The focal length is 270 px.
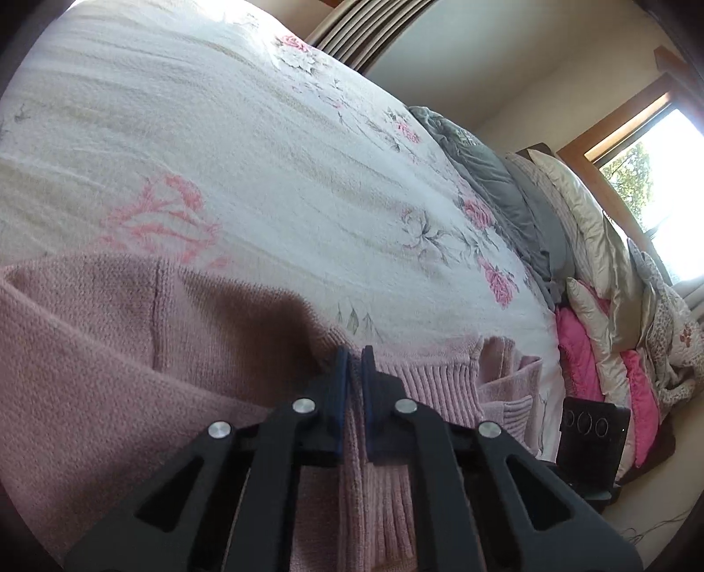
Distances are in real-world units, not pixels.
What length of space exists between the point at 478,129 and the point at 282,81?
1.851 meters

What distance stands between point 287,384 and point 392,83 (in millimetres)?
1627

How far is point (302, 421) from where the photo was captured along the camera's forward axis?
0.071 metres

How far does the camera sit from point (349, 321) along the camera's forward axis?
183mm

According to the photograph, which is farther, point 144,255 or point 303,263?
point 303,263

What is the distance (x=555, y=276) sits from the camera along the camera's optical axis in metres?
0.653

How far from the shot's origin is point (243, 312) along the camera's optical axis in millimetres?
116

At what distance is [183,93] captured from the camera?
134mm

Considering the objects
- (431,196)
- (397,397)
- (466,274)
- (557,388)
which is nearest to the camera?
(397,397)

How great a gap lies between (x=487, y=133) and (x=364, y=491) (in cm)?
207.9

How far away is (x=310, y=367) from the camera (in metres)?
0.131

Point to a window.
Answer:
(650, 176)

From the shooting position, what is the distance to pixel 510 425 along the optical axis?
0.809ft

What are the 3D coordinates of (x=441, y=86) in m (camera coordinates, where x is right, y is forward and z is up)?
(0.528, 1.244, 1.244)

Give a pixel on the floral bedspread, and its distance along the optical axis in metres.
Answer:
(264, 153), 0.186 metres

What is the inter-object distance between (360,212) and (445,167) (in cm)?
56.7

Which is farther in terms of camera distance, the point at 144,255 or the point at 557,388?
the point at 557,388

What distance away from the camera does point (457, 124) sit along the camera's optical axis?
5.039ft

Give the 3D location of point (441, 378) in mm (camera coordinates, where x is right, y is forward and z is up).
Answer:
(70, 202, -72)
